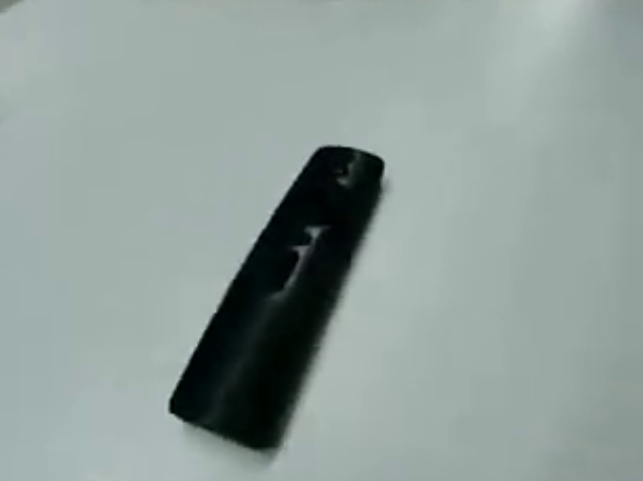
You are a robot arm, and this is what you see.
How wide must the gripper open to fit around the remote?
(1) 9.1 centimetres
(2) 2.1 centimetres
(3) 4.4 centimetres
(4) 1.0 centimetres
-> 3
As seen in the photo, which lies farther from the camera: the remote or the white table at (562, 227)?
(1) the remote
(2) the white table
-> 2
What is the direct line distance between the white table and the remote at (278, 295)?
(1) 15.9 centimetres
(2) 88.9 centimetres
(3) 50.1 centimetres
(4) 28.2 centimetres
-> 1
